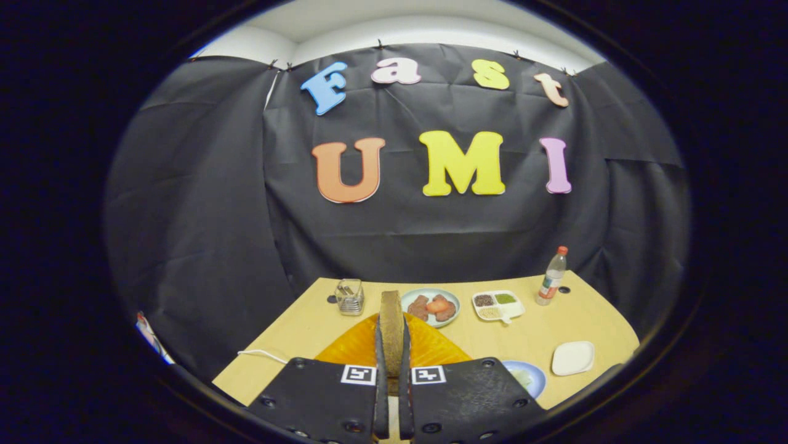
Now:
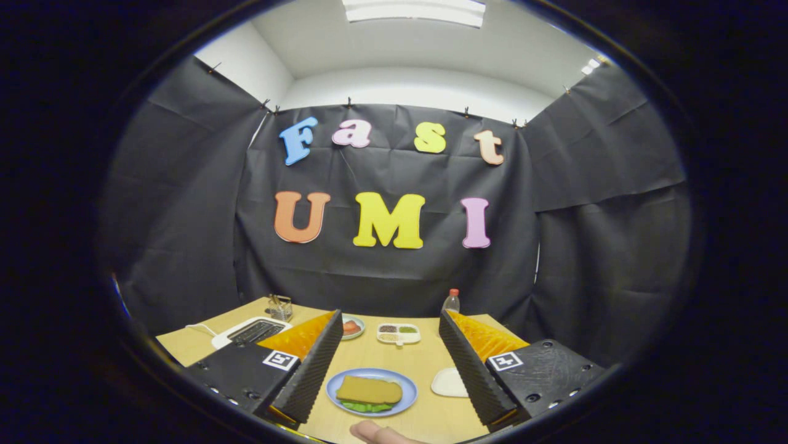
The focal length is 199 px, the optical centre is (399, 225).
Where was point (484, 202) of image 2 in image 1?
[561, 143]
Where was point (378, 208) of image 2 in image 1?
[449, 149]
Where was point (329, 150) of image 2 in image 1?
[371, 90]
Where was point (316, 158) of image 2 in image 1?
[355, 101]
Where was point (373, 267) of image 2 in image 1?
[450, 221]
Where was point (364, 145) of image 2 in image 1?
[415, 81]
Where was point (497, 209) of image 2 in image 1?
[572, 152]
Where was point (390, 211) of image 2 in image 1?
[464, 151]
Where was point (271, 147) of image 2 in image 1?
[293, 102]
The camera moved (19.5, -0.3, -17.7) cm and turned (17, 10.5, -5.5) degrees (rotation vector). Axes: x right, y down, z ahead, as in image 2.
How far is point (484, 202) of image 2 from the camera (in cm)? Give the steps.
Match in image 1: (561, 143)
Lens distortion: too large to triangulate
Estimated depth ~ 104.2 cm
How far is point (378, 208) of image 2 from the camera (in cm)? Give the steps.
Match in image 1: (449, 149)
Lens distortion: too large to triangulate
Estimated depth ~ 102.4 cm
